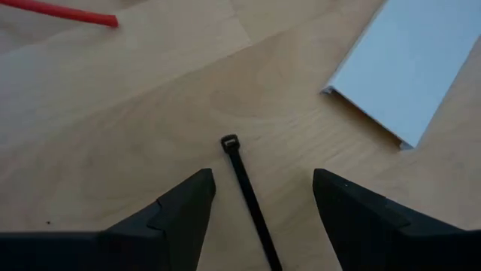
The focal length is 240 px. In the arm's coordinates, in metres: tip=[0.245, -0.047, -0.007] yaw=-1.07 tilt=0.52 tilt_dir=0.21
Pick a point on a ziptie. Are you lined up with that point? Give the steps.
Ziptie: at (248, 197)
Going straight down, the gripper lands at: (262, 179)
Gap right in the picture: about -0.007 m
Gap up in the picture: about -0.009 m
Picture right, in the arm's axes = (cos(yaw), sin(yaw)) = (cos(-1.07), sin(-1.07)) = (0.480, -0.877)
Picture up, in the arm's axes = (-sin(yaw), cos(yaw)) = (0.877, 0.480)
Move = gap right * picture right + gap up * picture up = -0.007 * (0.480, -0.877) + (-0.009) * (0.877, 0.480) = (-0.011, 0.002) m
Goal = tip + move = (0.245, -0.047) + (-0.011, 0.002) = (0.234, -0.045) m
Length of the move = sqrt((-0.011)^2 + 0.002^2) = 0.011 m
Lined up (within 0.02 m)? 0.011 < 0.02, so yes
